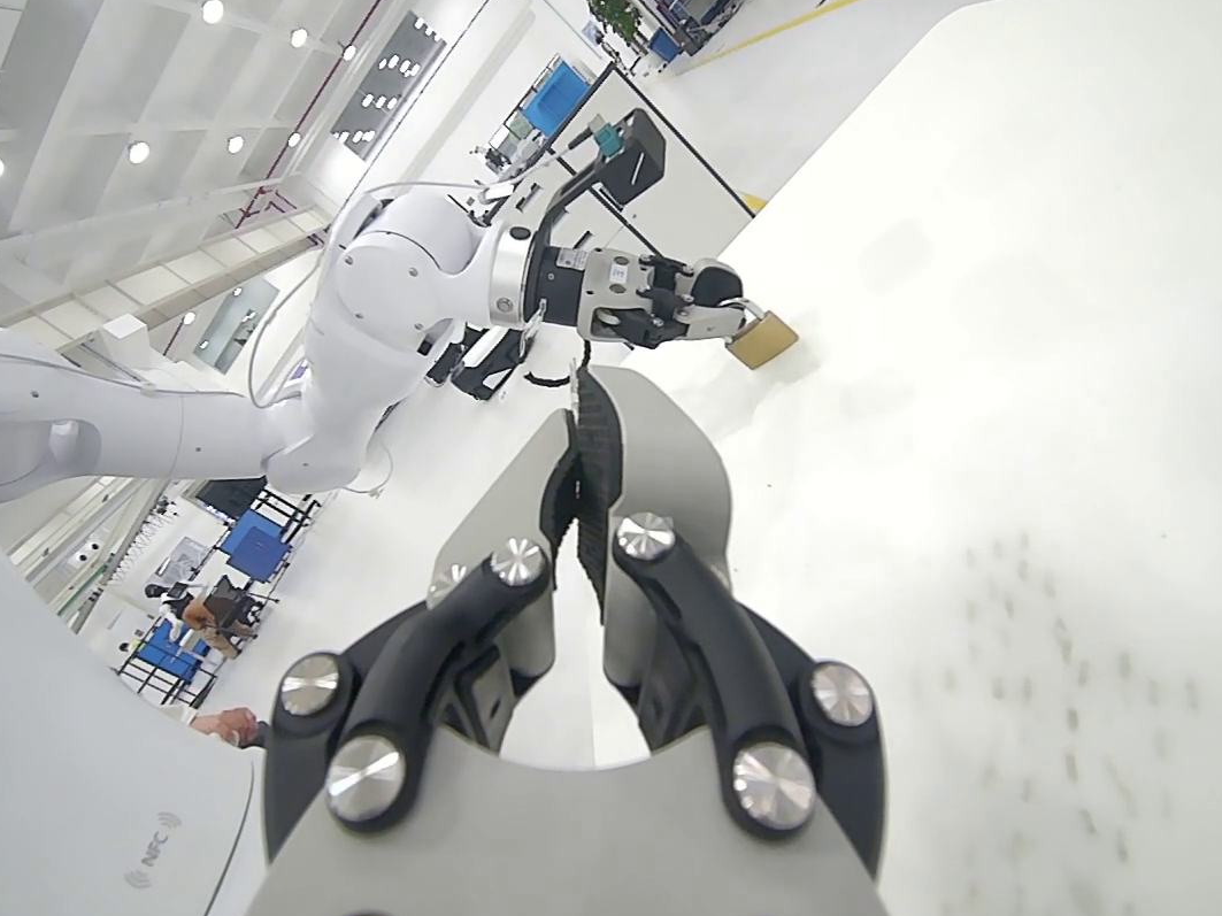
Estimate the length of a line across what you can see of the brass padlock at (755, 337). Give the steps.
Physical size ≈ 4.3 cm
Endpoints: (738, 359), (774, 314)
Size in pixels = √((774 − 738)² + (359 − 314)²) = 58 px
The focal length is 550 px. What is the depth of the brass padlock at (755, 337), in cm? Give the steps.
Depth = focal length × physical size ÷ size in pixels = 550 × 4.3 ÷ 58 = 40.8 cm
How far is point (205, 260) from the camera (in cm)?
553.7
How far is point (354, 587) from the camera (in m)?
3.703
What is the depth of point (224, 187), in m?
5.696
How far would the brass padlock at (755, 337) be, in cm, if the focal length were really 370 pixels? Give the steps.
Depth = focal length × physical size ÷ size in pixels = 370 × 4.3 ÷ 58 = 27.4 cm
